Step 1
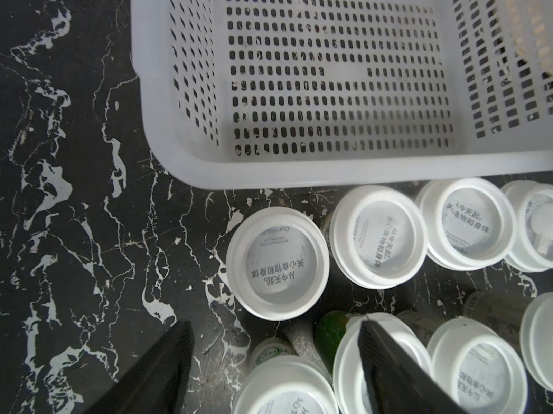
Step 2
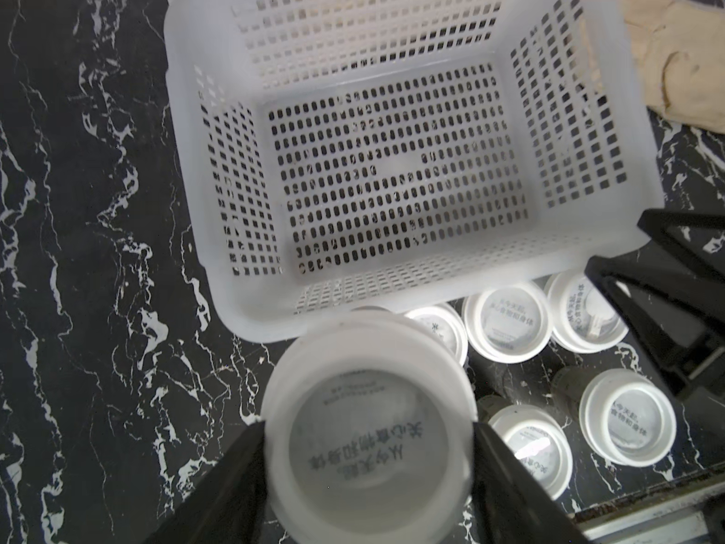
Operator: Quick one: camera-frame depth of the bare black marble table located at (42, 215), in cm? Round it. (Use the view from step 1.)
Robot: The depth is 20 centimetres.
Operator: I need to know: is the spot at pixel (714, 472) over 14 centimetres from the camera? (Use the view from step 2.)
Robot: yes
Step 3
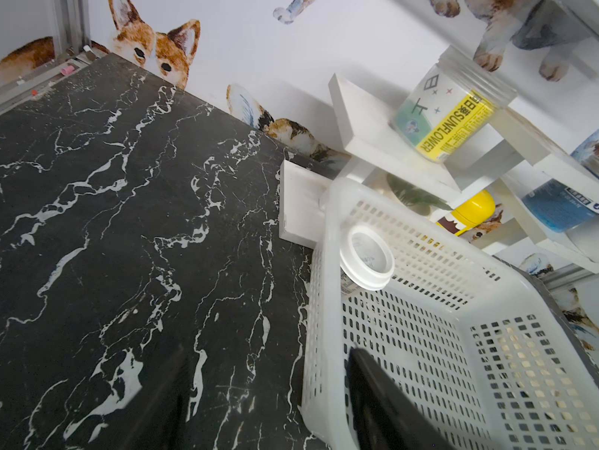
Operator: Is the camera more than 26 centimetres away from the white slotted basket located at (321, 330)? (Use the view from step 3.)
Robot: no
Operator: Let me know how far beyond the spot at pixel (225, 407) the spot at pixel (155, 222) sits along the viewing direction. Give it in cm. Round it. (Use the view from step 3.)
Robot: Around 6 centimetres deeper.
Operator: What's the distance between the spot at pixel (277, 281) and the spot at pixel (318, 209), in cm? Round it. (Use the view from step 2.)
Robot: Around 8 centimetres, point to point.
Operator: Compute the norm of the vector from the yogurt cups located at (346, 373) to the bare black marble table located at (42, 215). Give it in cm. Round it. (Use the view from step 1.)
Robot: Just about 27 centimetres.
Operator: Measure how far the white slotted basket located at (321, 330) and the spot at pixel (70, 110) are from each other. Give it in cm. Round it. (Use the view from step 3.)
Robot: roughly 39 centimetres
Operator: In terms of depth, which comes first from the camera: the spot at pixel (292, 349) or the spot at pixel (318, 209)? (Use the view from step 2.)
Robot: The spot at pixel (292, 349), I think.
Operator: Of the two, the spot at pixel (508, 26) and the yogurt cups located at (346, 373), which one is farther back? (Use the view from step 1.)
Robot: Farther: the spot at pixel (508, 26)
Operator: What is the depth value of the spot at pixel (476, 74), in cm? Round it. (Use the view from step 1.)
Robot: 25 centimetres, roughly.
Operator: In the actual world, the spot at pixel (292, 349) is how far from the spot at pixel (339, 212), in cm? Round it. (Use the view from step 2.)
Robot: Around 24 centimetres, point to point.
